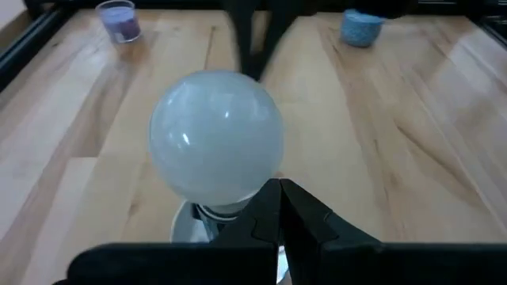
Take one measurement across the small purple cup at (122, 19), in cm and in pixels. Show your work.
Actual size ≈ 4.6 cm
Opposite edges: (104, 25), (136, 16)
Size in the image = √((136 - 104)² + (25 - 16)²) = 33 px
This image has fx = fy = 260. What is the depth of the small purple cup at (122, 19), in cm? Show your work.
Distance from the camera = focal length · actual size / size in the image = 260 · 4.6 / 33 = 36.2 cm
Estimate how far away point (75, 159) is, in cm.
24.9
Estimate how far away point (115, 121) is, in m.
0.282
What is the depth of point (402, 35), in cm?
42.7
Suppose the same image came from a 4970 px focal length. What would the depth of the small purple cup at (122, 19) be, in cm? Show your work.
Distance from the camera = focal length · actual size / size in the image = 4970 · 4.6 / 33 = 692.8 cm
